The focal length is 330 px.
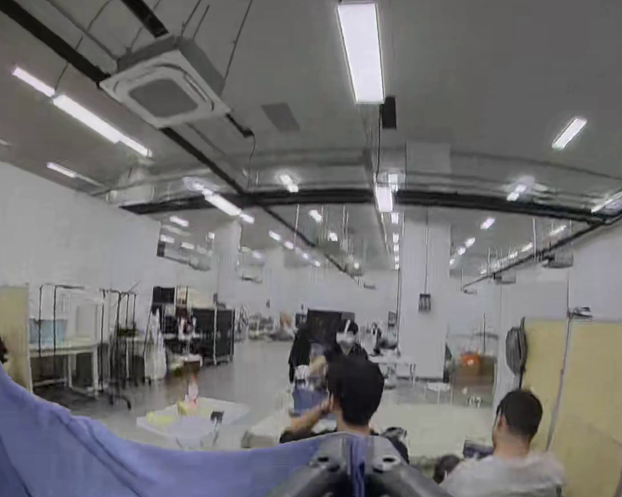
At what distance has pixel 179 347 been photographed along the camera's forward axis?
5.976 m

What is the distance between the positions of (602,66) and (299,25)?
459.8 cm

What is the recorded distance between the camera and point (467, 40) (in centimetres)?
377.8

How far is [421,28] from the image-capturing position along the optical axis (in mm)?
3830

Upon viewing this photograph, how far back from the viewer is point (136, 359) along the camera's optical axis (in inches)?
192.76

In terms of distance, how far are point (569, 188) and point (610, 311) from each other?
3.038 metres

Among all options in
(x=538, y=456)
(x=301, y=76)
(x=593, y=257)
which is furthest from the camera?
(x=593, y=257)

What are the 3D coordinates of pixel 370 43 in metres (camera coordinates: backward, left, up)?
(-2.196, -0.387, 1.604)

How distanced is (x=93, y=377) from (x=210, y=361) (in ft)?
10.134

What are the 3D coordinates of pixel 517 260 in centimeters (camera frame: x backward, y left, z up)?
(-659.6, -483.3, -13.6)

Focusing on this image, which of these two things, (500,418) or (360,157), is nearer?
(500,418)

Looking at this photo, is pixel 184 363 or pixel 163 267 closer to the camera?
pixel 184 363

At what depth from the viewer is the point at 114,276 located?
5414 mm

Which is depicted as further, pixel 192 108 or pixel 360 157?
pixel 360 157

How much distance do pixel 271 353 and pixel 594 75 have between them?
877.0 cm

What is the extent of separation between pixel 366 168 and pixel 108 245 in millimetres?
5120

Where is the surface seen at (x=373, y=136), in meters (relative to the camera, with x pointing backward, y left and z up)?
(-6.471, -1.225, 2.367)

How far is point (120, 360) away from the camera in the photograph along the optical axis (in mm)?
4590

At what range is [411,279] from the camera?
20.366 ft

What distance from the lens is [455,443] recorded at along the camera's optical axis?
70.76 inches

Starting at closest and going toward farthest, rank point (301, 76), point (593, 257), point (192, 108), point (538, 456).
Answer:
point (538, 456), point (192, 108), point (301, 76), point (593, 257)

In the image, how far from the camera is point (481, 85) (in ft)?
15.073

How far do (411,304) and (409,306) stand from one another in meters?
0.057
